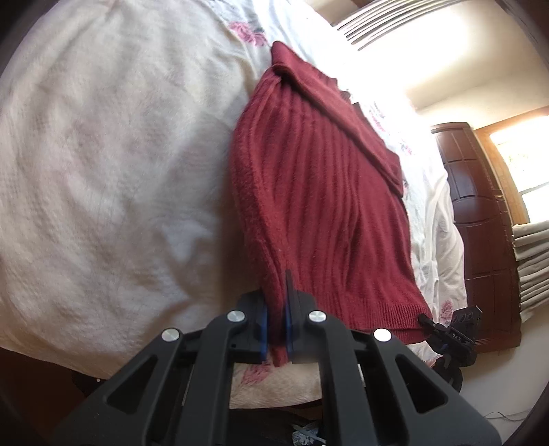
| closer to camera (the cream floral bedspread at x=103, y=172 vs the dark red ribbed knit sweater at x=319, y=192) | the cream floral bedspread |
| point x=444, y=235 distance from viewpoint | 28.4 in |
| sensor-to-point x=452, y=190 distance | 41.6 in |
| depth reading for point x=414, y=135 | 38.9 in |
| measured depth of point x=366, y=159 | 15.3 in |
